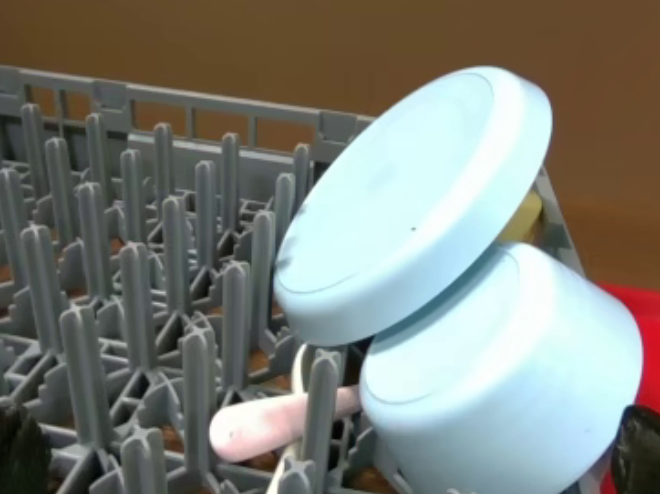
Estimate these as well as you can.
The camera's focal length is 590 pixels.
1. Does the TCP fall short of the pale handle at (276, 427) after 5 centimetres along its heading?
yes
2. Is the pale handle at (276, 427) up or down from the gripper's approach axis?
down
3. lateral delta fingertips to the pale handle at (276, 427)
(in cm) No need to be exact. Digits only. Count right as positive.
-2
